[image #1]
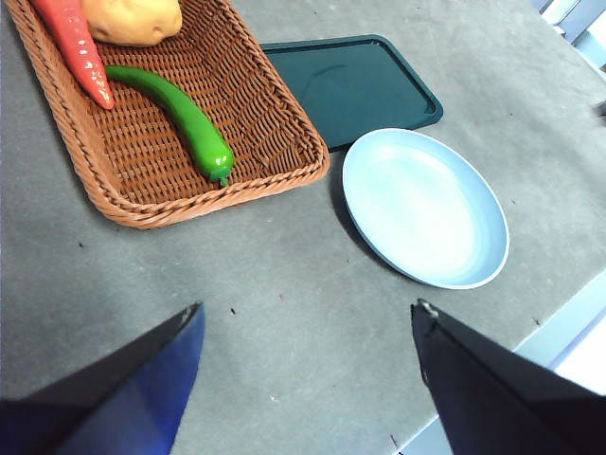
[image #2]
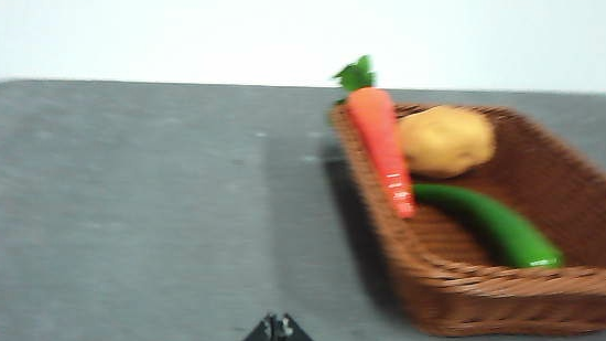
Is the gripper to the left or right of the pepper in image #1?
Right.
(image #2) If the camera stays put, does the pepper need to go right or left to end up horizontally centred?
Left.
